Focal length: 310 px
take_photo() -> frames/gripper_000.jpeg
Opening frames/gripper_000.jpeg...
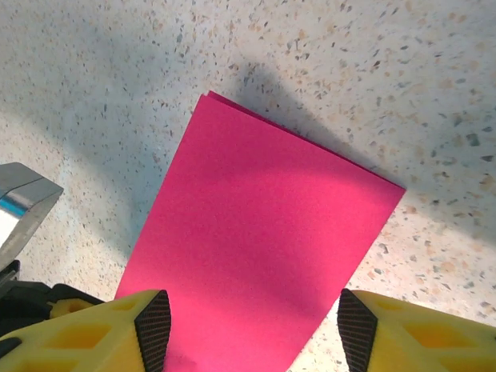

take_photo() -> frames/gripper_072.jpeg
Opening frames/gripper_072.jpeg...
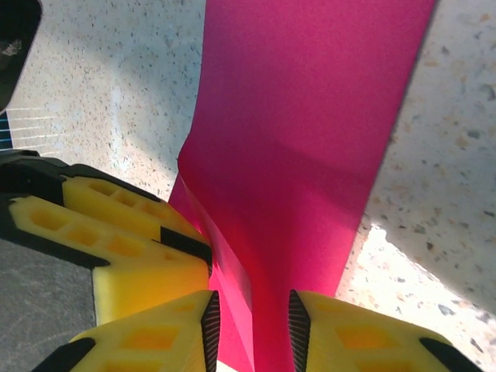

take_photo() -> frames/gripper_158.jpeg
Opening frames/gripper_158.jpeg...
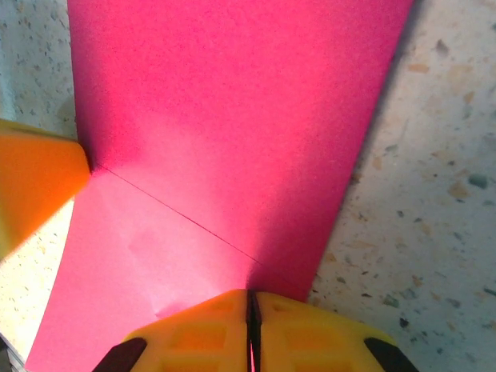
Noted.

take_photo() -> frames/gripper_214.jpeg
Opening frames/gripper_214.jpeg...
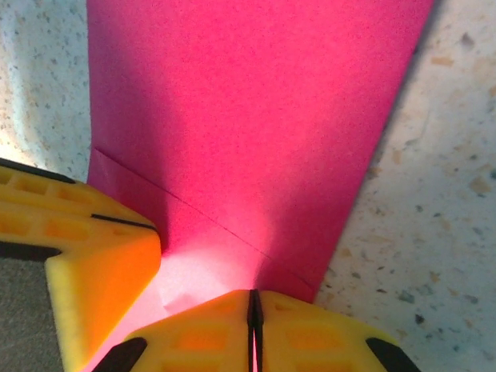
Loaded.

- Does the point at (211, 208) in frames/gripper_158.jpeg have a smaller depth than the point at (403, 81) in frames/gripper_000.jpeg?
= yes
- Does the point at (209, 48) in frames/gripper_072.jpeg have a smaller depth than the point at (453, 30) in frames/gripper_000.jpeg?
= no
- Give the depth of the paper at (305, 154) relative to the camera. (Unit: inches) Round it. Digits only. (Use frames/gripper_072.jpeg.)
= 5
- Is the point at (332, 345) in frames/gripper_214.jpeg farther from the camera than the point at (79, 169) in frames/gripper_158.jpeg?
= no
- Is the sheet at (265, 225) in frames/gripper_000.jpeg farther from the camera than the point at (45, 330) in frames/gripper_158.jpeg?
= no
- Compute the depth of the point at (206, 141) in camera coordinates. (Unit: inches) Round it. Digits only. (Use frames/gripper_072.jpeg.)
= 6
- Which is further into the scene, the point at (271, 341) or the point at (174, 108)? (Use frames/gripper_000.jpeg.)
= point at (174, 108)
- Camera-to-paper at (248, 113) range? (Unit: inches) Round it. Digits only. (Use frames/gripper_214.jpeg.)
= 3
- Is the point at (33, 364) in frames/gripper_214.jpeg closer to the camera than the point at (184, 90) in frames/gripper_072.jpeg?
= yes
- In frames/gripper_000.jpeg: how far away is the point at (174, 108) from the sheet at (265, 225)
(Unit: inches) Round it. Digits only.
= 4
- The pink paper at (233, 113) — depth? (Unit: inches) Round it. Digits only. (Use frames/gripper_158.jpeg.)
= 3
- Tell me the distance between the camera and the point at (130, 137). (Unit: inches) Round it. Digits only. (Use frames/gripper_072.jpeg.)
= 9
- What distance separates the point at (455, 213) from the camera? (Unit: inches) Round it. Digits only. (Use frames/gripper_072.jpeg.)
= 4
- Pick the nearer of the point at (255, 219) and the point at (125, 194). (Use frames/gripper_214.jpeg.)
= point at (255, 219)
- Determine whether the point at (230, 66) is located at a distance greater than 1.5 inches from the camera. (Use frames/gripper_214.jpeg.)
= yes
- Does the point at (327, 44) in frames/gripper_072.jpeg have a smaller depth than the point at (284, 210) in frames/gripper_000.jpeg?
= yes
